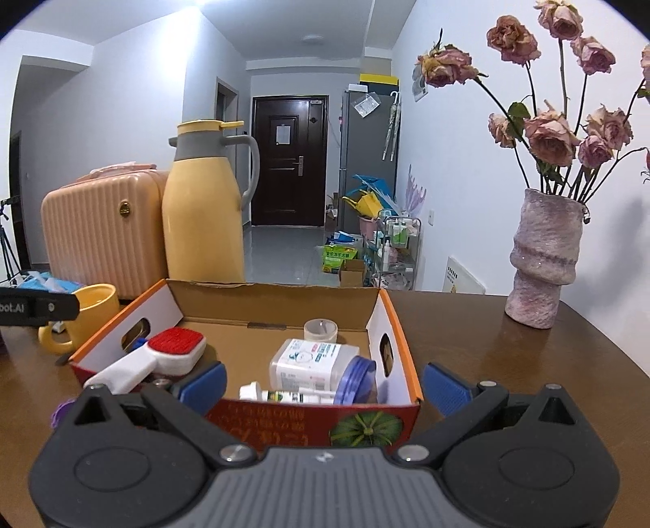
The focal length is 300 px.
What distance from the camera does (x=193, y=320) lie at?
1.453 feet

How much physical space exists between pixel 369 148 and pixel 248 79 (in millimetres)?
2721

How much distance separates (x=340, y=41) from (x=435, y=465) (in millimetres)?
4306

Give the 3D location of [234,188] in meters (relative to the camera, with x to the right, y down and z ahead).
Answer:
(-0.148, -0.170, 0.455)

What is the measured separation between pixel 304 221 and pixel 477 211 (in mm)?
3731

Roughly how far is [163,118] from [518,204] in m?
2.842

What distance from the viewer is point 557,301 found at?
17.29 inches

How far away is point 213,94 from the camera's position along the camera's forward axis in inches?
107.33

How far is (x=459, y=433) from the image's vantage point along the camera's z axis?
0.062 meters

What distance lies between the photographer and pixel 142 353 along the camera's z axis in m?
0.242

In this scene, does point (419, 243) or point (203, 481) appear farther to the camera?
point (419, 243)

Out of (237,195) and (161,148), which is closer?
(237,195)

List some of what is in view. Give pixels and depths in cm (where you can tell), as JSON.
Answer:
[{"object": "yellow mug", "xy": [87, 313], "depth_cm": 30.9}, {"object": "small white bottle", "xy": [284, 395]}, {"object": "open cardboard box", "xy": [276, 299], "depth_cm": 42.8}, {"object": "blue lid", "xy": [356, 381], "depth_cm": 24.7}, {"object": "clear tape roll", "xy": [321, 330]}, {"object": "yellow thermos jug", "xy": [203, 211], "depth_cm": 42.9}]

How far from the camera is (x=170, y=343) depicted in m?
0.279

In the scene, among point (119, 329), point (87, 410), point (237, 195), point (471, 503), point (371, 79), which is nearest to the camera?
point (471, 503)

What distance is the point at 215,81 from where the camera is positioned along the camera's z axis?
2.663 meters

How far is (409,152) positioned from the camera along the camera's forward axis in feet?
7.401

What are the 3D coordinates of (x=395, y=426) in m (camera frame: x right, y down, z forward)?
(0.055, 0.104, 0.217)
